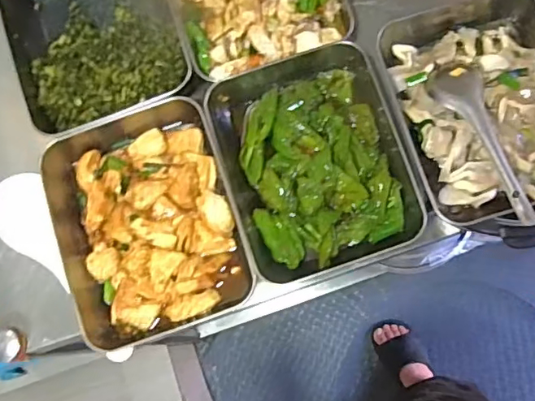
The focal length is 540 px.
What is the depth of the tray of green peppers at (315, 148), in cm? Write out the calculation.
Opposite edges: (276, 62), (348, 264)
Physical size ~ 26.1 cm
Size in pixels = sqrt((348 - 276)**2 + (264 - 62)**2) = 214 px
Depth = focal length * physical size / size in pixels = 540 * 26.1 / 214 = 65.9 cm
